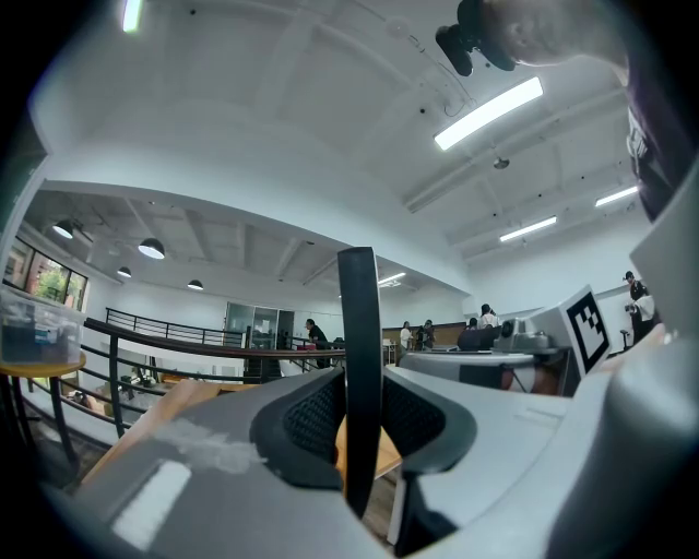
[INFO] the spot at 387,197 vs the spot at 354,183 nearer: spot at 354,183
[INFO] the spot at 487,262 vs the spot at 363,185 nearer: spot at 363,185
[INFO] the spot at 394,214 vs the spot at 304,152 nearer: spot at 304,152
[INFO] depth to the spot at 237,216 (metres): 1.24
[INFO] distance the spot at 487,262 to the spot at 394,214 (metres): 2.94
